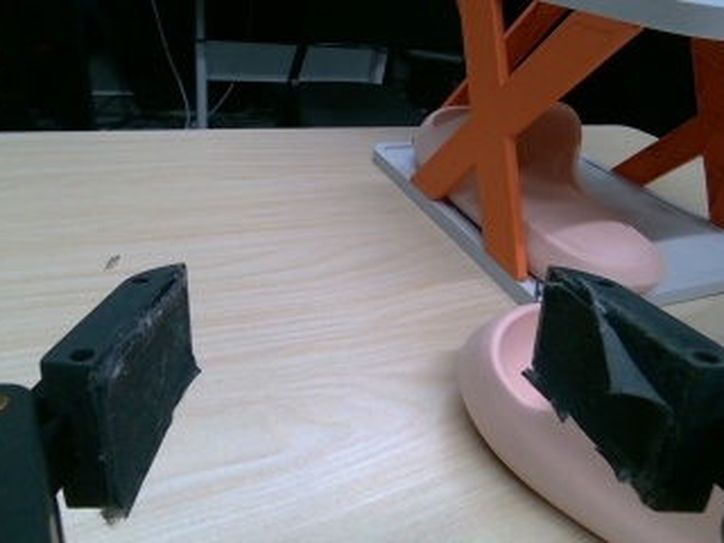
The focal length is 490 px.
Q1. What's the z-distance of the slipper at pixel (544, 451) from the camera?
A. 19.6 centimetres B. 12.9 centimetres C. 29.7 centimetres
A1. A

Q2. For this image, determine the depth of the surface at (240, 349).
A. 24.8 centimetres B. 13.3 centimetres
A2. A

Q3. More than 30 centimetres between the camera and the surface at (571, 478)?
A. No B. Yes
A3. A

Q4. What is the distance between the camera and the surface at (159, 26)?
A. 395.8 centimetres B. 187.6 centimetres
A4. B

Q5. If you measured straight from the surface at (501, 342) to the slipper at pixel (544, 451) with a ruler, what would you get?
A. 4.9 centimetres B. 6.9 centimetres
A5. A

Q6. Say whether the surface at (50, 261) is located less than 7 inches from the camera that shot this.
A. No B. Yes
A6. A

